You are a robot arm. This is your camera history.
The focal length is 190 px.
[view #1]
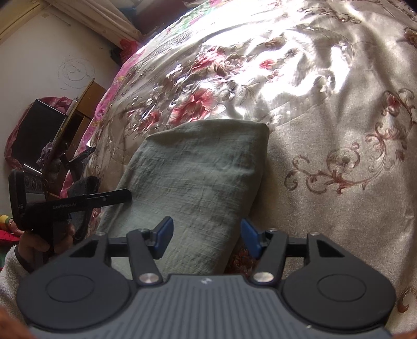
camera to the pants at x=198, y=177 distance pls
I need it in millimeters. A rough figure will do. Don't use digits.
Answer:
two hundred five millimetres
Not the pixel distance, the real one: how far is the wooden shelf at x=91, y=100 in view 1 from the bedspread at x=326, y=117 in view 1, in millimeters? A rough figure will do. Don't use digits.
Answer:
one thousand seven hundred eighty-one millimetres
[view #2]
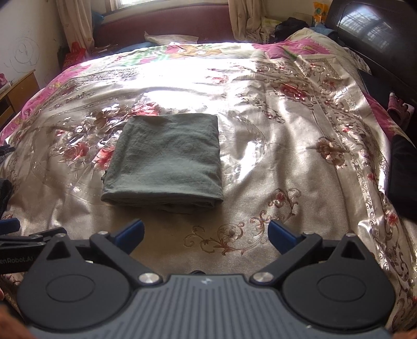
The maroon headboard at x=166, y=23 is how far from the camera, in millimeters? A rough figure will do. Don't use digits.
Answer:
one thousand six hundred twenty millimetres
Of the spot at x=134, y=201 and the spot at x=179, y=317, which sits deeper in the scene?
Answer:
the spot at x=134, y=201
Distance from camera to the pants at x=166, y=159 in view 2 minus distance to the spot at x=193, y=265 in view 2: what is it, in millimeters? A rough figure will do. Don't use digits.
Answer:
ninety-three millimetres
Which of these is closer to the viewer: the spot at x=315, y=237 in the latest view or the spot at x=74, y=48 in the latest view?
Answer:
the spot at x=315, y=237 in the latest view
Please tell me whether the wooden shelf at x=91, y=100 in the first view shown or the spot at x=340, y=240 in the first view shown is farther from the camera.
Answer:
the wooden shelf at x=91, y=100 in the first view shown
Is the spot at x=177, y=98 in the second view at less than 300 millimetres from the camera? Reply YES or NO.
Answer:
NO
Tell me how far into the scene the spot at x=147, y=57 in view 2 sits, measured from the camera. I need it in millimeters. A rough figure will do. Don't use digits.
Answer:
nine hundred seven millimetres
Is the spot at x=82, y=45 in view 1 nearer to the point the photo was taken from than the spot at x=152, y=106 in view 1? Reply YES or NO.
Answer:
NO
